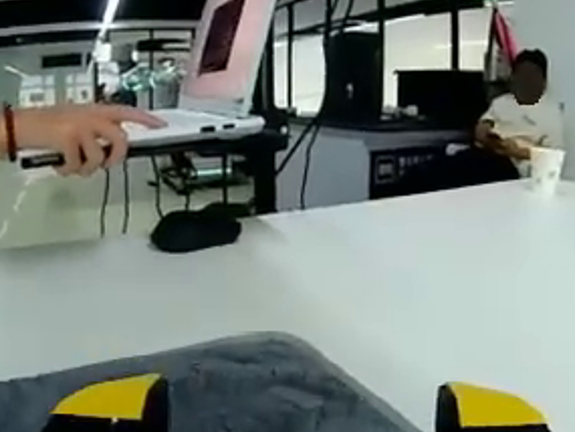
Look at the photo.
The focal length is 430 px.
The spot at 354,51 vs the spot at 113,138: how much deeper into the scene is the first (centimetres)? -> It's 222.4 cm deeper.
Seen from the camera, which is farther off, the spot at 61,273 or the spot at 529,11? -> The spot at 529,11, it's more distant.
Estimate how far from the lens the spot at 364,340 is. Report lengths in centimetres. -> It's about 27.8 cm away.
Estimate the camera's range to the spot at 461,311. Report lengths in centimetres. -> Roughly 30.9 cm.
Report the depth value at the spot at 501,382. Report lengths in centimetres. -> 21.9 cm or so.
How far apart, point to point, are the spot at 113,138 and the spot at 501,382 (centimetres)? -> approx 38.0 cm
